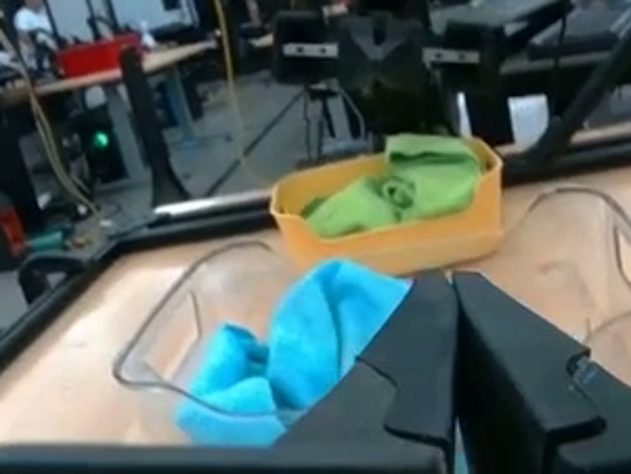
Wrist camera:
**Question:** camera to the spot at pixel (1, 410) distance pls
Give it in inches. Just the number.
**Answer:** 21.8

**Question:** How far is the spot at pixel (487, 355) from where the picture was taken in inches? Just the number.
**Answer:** 3.1

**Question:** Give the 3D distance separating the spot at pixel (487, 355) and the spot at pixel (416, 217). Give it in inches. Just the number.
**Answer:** 19.5

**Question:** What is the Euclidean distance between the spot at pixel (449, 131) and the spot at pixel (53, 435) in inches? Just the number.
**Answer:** 17.1

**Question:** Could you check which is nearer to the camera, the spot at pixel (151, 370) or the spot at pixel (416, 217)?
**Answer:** spot at pixel (151, 370)

